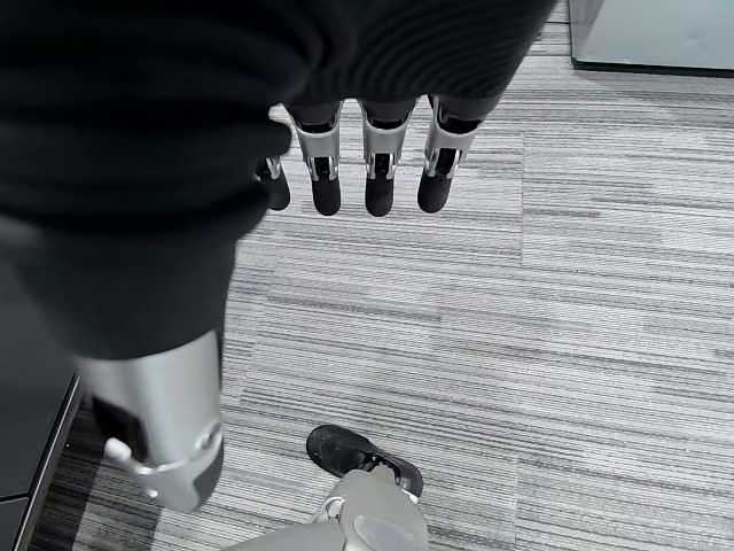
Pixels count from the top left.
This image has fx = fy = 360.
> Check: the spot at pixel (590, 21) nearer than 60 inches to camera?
Yes.
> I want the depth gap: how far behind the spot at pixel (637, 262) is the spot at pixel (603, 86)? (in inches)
In this image, the spot at pixel (603, 86) is behind the spot at pixel (637, 262) by roughly 4.9 inches.
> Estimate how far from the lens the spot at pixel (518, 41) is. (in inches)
The distance between the lens and the spot at pixel (518, 41) is 2.6 inches.
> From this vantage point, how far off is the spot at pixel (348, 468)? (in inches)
The range from the camera to the spot at pixel (348, 468) is 22.1 inches.
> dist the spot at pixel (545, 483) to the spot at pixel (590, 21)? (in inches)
As the crow flies, the spot at pixel (545, 483) to the spot at pixel (590, 21) is 33.2 inches.
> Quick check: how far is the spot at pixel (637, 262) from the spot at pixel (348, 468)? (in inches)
The estimated distance from the spot at pixel (348, 468) to the spot at pixel (637, 262) is 23.5 inches.
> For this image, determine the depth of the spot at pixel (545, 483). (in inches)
The depth of the spot at pixel (545, 483) is 21.1 inches.
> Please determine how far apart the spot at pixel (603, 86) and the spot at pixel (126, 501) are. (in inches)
Measured point to point, the spot at pixel (603, 86) and the spot at pixel (126, 501) are 47.1 inches apart.
